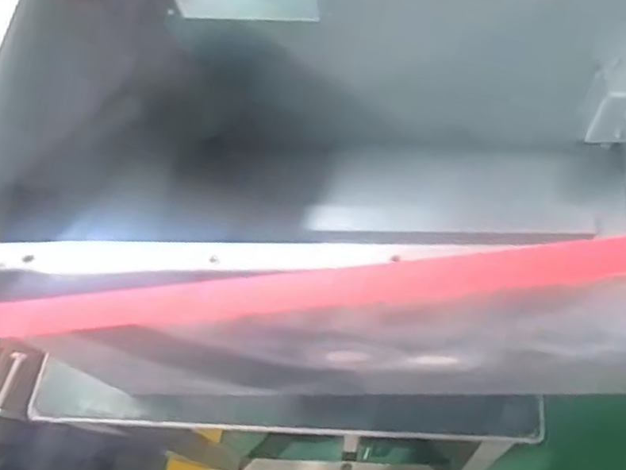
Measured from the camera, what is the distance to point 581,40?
58.4 cm

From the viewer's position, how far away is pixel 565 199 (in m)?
0.724

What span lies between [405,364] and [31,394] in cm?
39.0

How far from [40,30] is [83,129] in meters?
0.106

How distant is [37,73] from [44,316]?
25.0 cm

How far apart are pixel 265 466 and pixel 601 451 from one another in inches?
26.92

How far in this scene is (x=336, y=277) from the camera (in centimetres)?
27.4

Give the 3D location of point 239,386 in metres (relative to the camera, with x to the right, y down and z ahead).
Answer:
(-0.065, 0.145, 0.598)

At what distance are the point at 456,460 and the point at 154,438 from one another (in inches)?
21.92

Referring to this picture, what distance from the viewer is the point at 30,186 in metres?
0.495

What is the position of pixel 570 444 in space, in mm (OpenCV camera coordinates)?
(540, 440, 1174)

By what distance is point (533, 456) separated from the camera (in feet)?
3.868

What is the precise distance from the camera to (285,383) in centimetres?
57.7

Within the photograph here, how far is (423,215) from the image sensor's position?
79.3cm

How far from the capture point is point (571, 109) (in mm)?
651

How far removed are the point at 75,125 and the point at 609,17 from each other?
0.497 meters

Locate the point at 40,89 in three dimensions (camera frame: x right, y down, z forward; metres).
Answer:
(-0.198, -0.109, 0.498)

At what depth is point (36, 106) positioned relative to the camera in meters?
0.496
